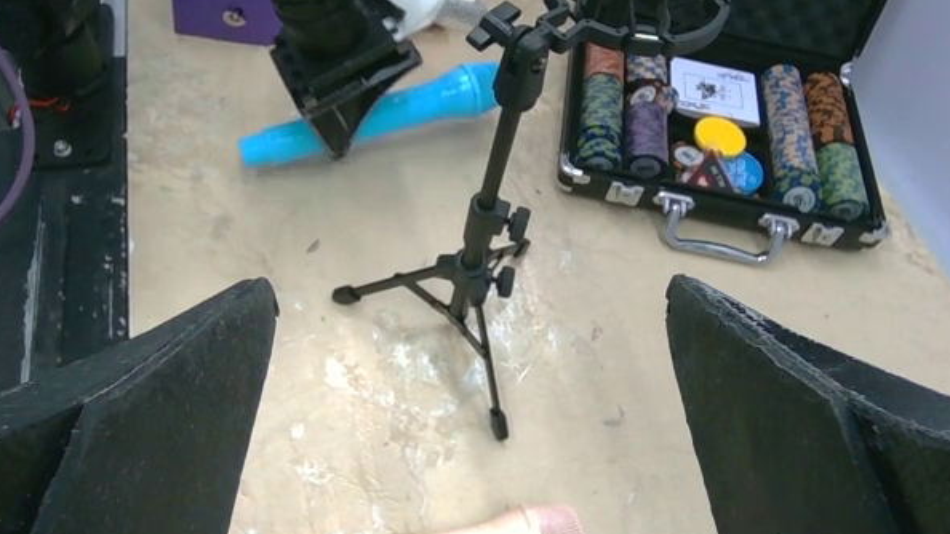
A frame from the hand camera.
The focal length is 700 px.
remaining fingertip advance to the small tripod seen at <469, 267>? (in cm) No need to be exact.
Answer:
roughly 20 cm
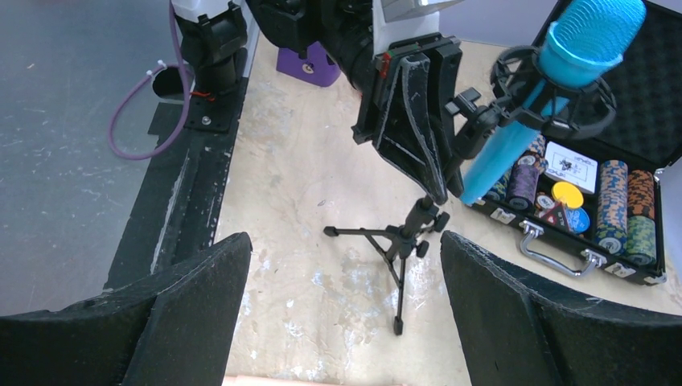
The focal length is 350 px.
remaining fingertip advance to the blue microphone? (in cm) No need to be exact.
Answer:
roughly 14 cm
